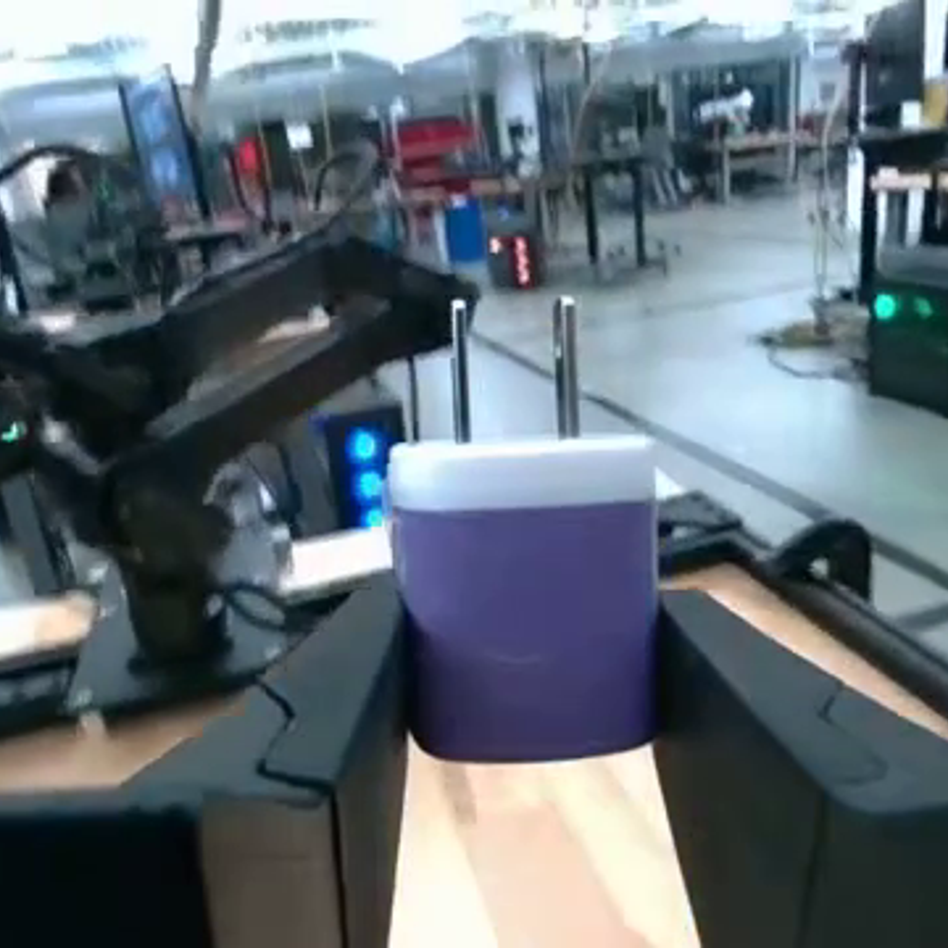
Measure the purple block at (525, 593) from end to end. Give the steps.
Real size ~ 3.4 cm
Edges: (519, 442), (533, 760)
Apparent size = sqrt((533 - 519)**2 + (760 - 442)**2) = 318 px
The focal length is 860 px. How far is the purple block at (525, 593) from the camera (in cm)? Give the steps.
Depth = focal length * real size / apparent size = 860 * 3.4 / 318 = 9.2 cm
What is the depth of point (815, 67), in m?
5.576
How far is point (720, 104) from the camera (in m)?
5.568
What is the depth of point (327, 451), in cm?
233.2
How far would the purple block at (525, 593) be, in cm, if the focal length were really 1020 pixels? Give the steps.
Depth = focal length * real size / apparent size = 1020 * 3.4 / 318 = 10.9 cm
